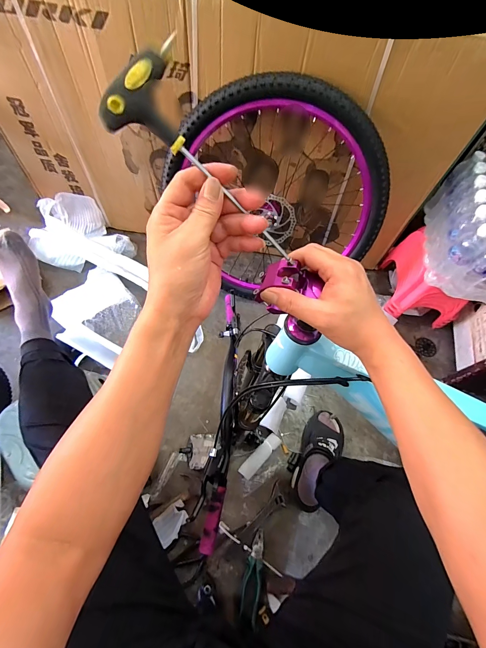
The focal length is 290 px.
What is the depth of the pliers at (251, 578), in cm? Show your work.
Edges: (261, 529), (250, 626)
Physical size parallel to the image plane ≈ 24.7 cm
Size in pixels = √((261 − 250)² + (626 − 529)²) = 98 px
Distance = focal length × physical size ÷ size in pixels = 290 × 24.7 ÷ 98 = 73.1 cm
